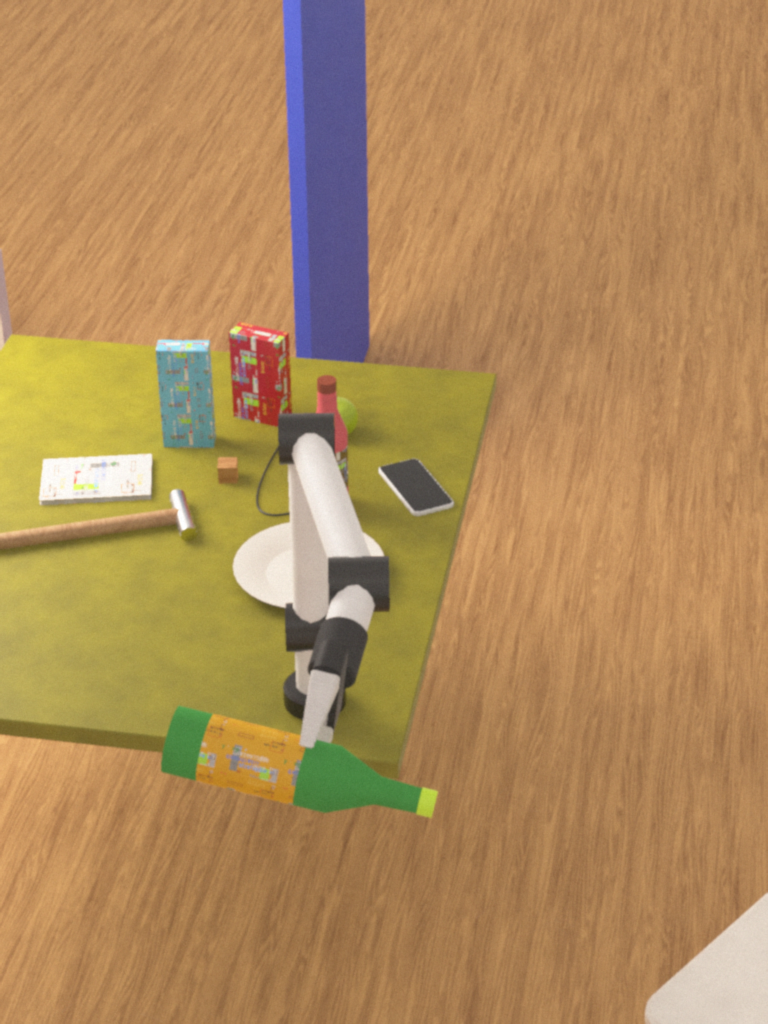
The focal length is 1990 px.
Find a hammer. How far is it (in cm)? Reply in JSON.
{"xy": [109, 525], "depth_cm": 311.1}
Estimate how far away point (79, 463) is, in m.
3.279
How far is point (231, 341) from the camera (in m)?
3.330
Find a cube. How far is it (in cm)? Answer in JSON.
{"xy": [227, 470], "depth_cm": 323.0}
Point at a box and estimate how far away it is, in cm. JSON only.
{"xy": [260, 373], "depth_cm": 334.0}
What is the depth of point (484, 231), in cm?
556.6
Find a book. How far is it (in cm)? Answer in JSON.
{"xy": [96, 479], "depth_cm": 323.9}
